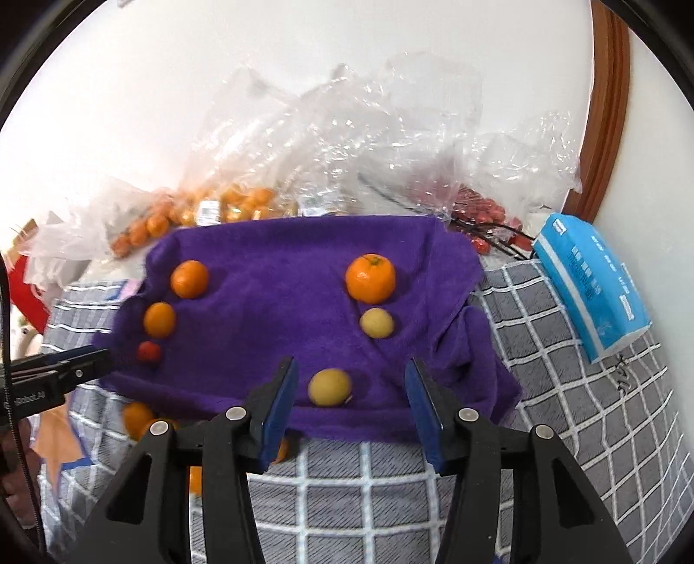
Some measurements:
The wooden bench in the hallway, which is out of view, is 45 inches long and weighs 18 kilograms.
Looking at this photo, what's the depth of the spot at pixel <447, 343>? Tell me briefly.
18.9 centimeters or so.
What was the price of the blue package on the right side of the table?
The price of the blue package cannot be determined from this photo.
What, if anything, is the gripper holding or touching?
The gripper does not appear to be holding anything, as its fingers are open.
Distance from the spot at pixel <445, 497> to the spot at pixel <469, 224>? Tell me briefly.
Best guess: 27.7 centimeters.
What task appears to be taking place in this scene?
The task appears to involve picking up or sorting round fruits on a table.
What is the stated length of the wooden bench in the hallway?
The stated length of the wooden bench is 45 inches.
